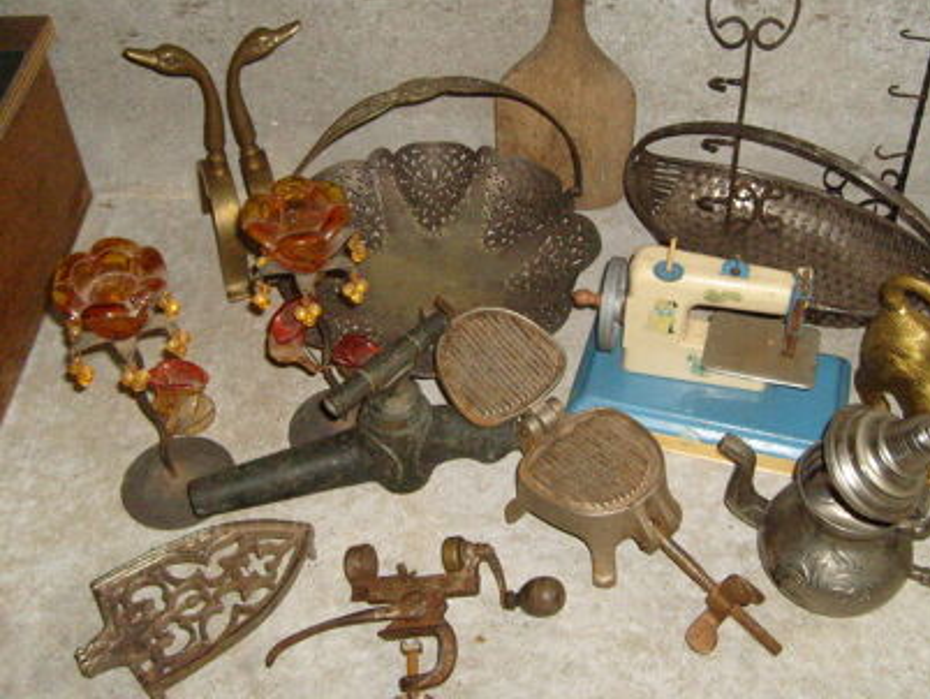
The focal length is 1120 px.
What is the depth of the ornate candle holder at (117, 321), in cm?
83.1
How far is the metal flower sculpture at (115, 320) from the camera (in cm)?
83.1
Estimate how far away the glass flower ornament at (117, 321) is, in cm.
83.1
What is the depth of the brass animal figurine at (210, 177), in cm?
99.4
